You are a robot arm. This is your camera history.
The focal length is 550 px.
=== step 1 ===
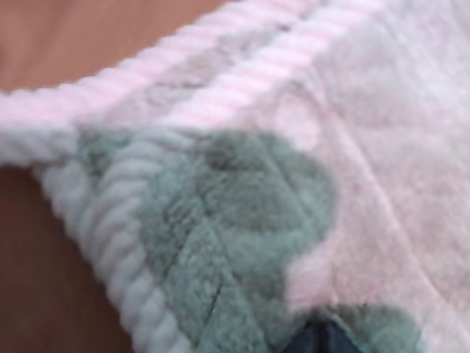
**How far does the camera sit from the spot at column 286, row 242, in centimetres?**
13.3

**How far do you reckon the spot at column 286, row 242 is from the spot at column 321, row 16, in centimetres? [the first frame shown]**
6.2

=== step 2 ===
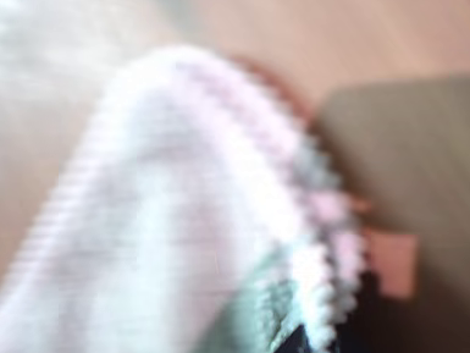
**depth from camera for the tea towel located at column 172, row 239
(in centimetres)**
16.7

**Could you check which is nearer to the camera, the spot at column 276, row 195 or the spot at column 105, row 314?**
spot at column 276, row 195

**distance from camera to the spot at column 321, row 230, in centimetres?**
13.0

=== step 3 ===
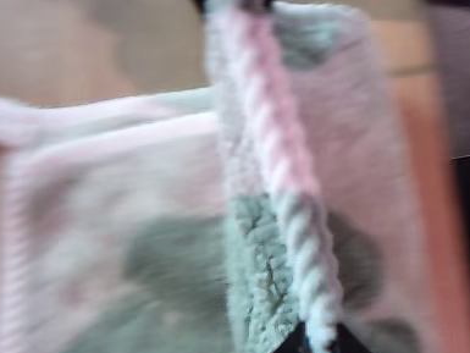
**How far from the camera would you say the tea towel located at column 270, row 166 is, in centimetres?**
12.8

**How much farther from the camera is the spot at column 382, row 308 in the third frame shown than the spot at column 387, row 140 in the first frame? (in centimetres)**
5.1

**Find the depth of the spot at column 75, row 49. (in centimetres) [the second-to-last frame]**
20.7

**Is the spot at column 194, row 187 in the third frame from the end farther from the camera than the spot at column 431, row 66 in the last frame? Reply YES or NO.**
NO

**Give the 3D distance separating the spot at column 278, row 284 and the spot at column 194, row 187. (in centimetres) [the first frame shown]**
3.1

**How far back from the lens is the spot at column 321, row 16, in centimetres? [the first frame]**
15.0

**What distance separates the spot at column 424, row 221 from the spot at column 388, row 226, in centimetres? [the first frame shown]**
0.9

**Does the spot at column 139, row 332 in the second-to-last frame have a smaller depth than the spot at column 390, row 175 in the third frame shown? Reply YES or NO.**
YES

